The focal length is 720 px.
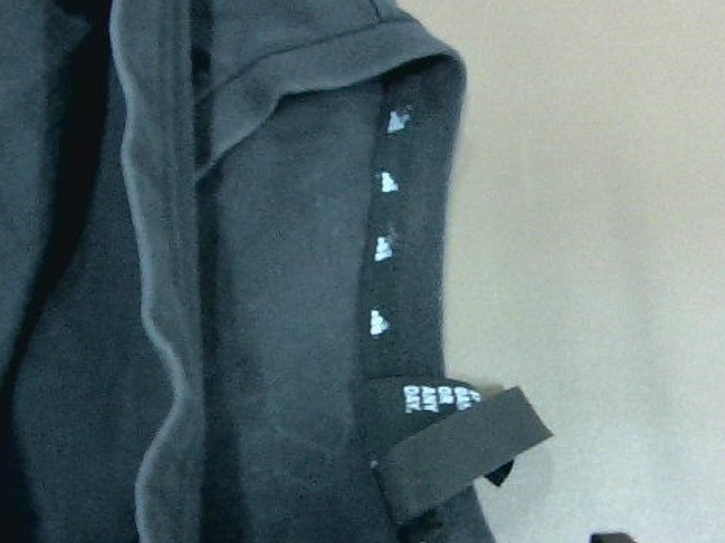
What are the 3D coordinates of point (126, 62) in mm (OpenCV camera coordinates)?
(-54, -48, 161)

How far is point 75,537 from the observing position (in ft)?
0.550

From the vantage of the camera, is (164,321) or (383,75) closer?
(164,321)

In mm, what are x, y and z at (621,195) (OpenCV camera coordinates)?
(87, -25, 246)

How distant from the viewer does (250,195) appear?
0.741ft

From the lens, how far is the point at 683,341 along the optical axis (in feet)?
0.760

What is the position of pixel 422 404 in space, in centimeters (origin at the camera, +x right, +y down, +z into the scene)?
(1.7, 3.7, 20.1)

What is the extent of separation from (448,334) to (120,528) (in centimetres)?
10.6

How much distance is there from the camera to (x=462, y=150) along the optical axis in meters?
0.240

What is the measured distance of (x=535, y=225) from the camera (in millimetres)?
233

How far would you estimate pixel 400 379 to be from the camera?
20.5 centimetres

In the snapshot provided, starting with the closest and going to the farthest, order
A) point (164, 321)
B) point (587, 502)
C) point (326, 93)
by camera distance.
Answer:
point (164, 321) < point (587, 502) < point (326, 93)

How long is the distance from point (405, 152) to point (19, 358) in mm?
132

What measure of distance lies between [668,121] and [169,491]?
218mm

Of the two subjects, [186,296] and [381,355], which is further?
[381,355]

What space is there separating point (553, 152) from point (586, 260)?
0.040m

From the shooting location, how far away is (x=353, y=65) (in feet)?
0.785

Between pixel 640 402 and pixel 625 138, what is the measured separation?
9.4 cm

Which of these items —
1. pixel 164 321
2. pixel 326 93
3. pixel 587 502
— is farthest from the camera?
pixel 326 93

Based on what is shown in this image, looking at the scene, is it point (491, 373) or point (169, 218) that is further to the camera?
point (491, 373)

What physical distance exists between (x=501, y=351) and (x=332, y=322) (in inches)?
2.01

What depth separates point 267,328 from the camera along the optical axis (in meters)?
0.211

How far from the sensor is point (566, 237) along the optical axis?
234mm
